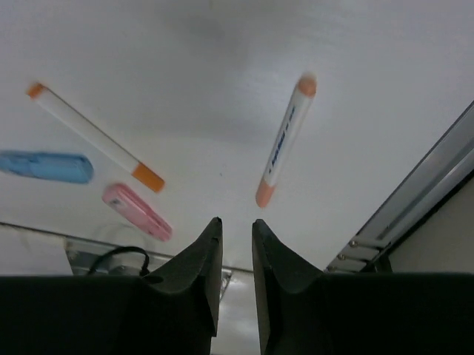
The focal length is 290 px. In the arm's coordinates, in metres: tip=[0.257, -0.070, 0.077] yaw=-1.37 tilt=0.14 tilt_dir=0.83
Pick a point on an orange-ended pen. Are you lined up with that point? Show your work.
Orange-ended pen: pixel (284, 140)
Where the gripper would land: (247, 123)
Error right in the picture ~ 0.029 m
Error up in the picture ~ -0.014 m
Picture right, in the arm's axes = (cos(yaw), sin(yaw)) = (cos(-1.37), sin(-1.37)) = (0.199, -0.980)
Picture up, in the arm's axes = (-sin(yaw), cos(yaw)) = (0.980, 0.199)
Move = error right * picture right + error up * picture up = 0.029 * (0.199, -0.980) + (-0.014) * (0.980, 0.199) = (-0.008, -0.031) m
New position = tip + move = (0.257, -0.070) + (-0.008, -0.031) = (0.249, -0.101) m
Length of the move = sqrt((-0.008)**2 + (-0.031)**2) = 0.032 m
Lined up (within 0.02 m)? 0.032 >= 0.02, so no
